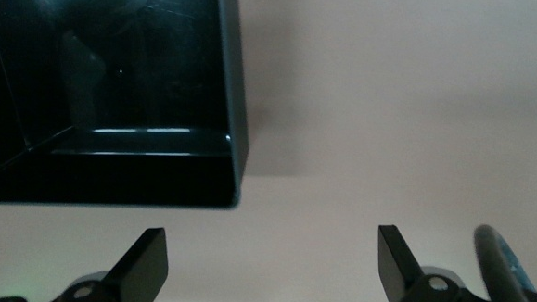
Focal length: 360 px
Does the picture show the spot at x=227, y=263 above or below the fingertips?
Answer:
In the picture, the spot at x=227, y=263 is below the fingertips.
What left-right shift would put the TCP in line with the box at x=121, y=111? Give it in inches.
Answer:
Looks like 8 in to the left.
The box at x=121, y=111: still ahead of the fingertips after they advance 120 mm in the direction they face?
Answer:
yes
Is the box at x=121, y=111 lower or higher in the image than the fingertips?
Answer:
The box at x=121, y=111 is higher in the image.
